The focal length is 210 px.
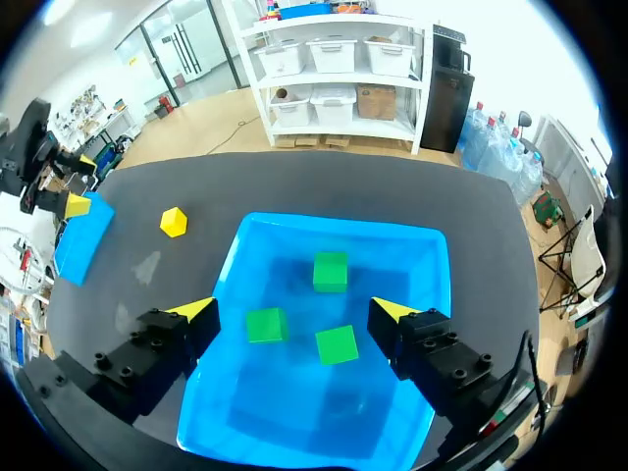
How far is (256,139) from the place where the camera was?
1676 millimetres

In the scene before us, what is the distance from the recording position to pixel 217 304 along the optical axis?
111 millimetres

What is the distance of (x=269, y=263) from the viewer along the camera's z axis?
214 millimetres

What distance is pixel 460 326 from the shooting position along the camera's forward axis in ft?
0.493

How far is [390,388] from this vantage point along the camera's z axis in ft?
0.446

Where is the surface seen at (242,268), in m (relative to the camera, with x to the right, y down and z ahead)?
(-0.051, 0.034, 0.172)

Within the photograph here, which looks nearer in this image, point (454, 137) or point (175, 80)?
point (454, 137)

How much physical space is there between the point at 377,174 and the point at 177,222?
0.297 m

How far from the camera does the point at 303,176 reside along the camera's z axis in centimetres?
29.4

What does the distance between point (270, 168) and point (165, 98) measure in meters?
4.540

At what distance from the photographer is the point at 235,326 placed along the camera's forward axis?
0.164 m

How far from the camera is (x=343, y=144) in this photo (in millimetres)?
1377

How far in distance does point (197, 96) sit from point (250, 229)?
13.916 feet

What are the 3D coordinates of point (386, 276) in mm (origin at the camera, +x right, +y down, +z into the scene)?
(85, 48, 193)

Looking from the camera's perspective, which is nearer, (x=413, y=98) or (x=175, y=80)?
(x=413, y=98)

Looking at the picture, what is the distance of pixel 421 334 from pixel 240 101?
300.7cm

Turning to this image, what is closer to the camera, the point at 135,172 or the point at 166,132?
the point at 135,172

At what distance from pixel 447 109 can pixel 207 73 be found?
3.688 m

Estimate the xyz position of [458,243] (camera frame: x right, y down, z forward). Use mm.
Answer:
(189, 18, 198)

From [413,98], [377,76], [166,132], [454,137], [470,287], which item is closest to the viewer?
[470,287]

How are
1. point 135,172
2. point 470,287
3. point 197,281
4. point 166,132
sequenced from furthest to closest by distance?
point 166,132 → point 135,172 → point 197,281 → point 470,287

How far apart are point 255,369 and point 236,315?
0.206 feet

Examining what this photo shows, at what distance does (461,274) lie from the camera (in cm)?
17.9
